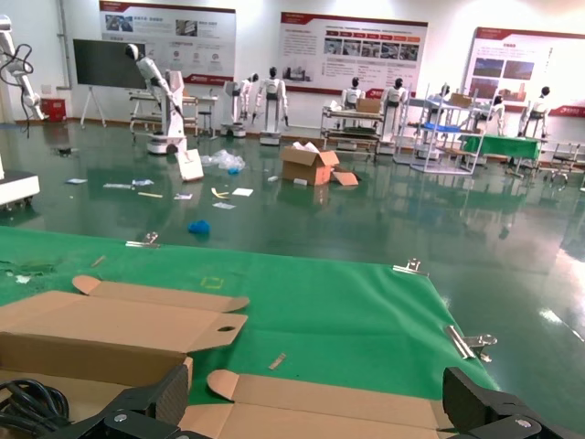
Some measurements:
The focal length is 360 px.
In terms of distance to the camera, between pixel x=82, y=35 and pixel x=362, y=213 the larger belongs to pixel x=82, y=35.
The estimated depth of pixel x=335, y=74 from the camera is 631 centimetres.
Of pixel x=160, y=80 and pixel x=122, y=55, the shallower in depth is pixel x=160, y=80.
